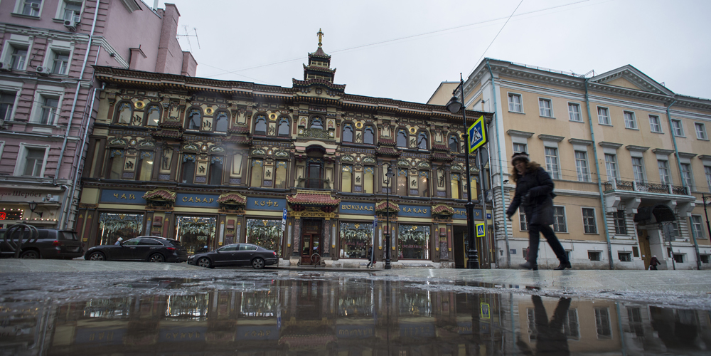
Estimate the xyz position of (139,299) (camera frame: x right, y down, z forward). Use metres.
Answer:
(-2.03, 1.14, 3.06)

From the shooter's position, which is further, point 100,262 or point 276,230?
point 276,230

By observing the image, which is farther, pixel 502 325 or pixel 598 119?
pixel 598 119

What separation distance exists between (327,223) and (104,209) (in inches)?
541

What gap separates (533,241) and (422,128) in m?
21.3

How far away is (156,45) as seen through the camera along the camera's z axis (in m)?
28.0

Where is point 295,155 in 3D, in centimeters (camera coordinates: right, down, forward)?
(-417, -156, 2256)

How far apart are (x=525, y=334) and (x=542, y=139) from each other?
27173 millimetres

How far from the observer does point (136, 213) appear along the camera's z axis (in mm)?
20266

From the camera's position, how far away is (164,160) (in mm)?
21156

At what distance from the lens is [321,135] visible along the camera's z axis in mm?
23234

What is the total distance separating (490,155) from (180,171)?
22313mm

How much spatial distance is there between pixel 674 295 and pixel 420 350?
3.47m

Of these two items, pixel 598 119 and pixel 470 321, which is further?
pixel 598 119

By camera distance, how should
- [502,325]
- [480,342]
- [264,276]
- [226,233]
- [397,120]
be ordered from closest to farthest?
[480,342] → [502,325] → [264,276] → [226,233] → [397,120]

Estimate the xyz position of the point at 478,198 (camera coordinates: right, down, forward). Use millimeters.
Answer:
(9365, 1547, 24797)

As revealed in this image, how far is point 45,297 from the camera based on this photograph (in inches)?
117

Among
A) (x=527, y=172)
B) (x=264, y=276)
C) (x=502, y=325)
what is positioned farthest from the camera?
(x=264, y=276)

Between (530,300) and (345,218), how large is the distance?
64.1ft

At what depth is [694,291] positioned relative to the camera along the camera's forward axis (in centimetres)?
343

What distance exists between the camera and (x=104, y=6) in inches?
870

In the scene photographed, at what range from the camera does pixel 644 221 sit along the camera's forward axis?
82.6ft

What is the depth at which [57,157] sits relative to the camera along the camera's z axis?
760 inches
